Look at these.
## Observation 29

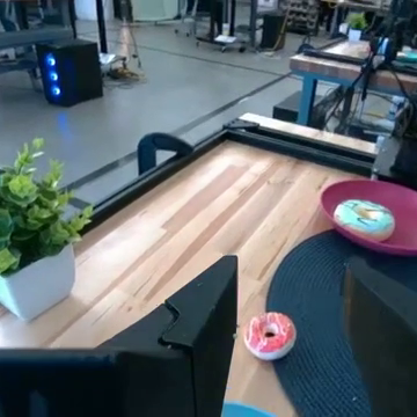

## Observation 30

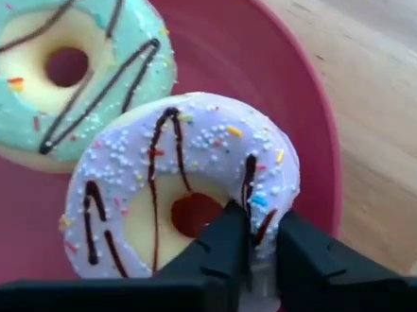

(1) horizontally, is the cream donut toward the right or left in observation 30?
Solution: Left
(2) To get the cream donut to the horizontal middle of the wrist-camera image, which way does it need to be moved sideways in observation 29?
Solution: Left
